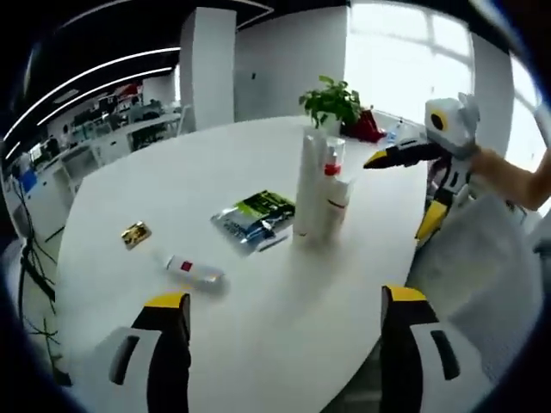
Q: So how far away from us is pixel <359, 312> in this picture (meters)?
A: 0.201
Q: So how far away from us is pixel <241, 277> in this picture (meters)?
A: 0.247
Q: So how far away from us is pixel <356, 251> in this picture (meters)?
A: 0.292
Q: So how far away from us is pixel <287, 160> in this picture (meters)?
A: 0.599
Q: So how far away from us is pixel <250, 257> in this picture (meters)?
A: 0.278
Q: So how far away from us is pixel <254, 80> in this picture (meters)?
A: 2.755
